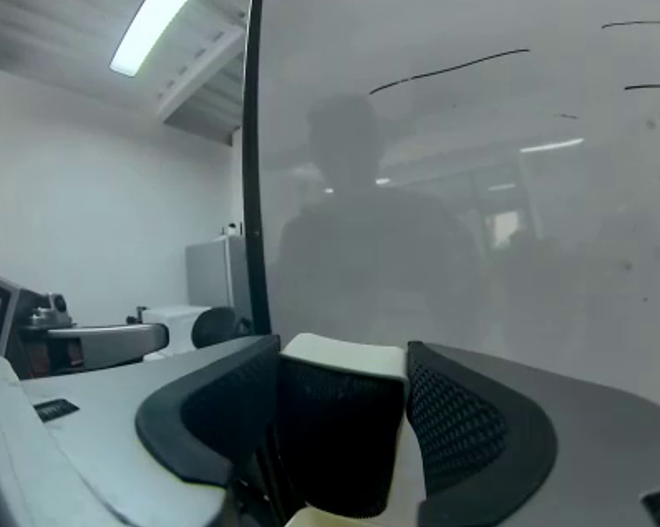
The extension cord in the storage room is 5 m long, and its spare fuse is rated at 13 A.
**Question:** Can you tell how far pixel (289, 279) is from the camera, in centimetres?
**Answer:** The camera is 22cm from pixel (289, 279).

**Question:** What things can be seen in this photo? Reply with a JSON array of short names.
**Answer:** ["whiteboard", "black marker lines", "ceiling light", "wall", "grey cabinet", "chair", "grey table tops"]

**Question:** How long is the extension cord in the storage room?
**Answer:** The extension cord is 5 m long.

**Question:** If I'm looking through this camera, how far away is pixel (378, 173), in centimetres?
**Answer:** Maybe 18cm.

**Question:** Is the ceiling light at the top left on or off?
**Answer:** It is on.

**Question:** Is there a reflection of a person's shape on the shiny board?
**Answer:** Yes, a dim outline of a person is reflected on the board.

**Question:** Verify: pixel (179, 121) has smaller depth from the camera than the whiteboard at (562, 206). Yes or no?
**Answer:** No.

